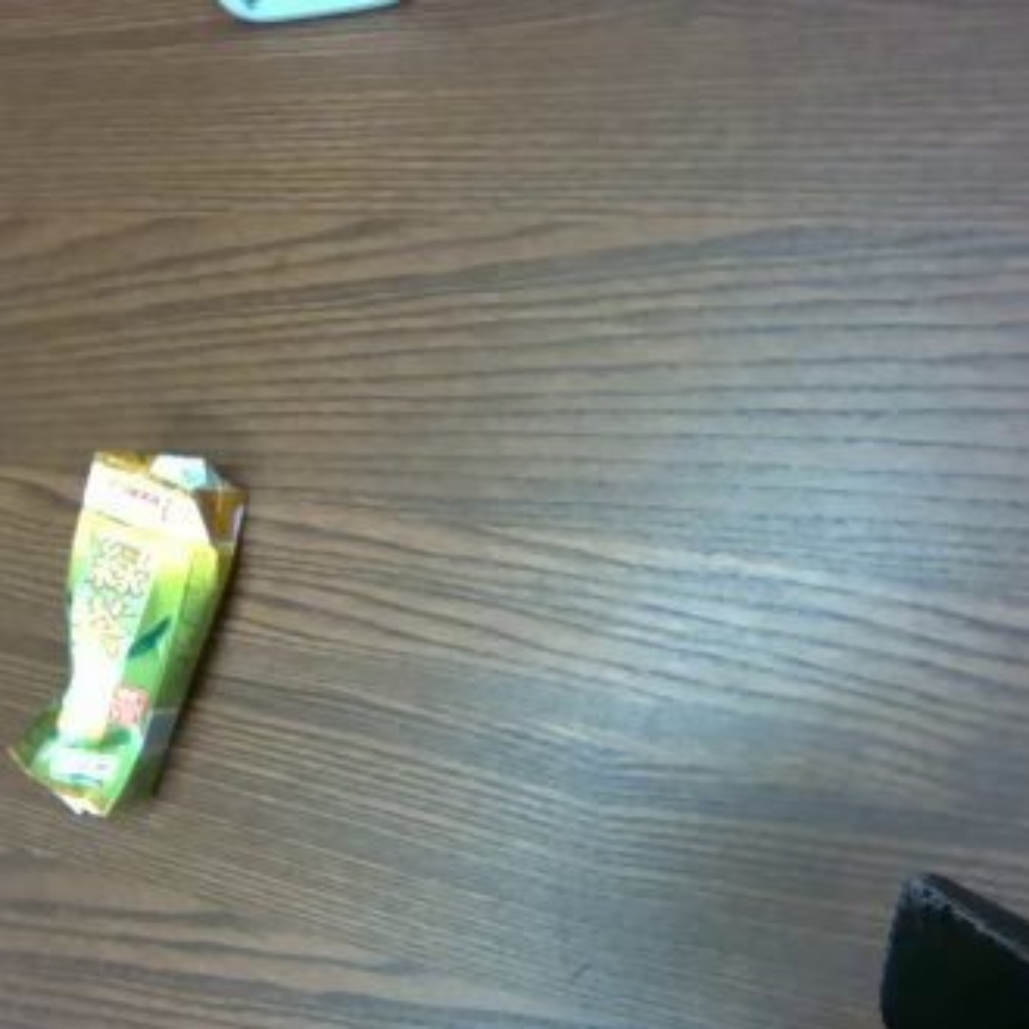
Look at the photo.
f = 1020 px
Looking at the picture, what's the actual width of the packet at (160, 509)? Reply in plain English. Around 2.0 in, I'd say.
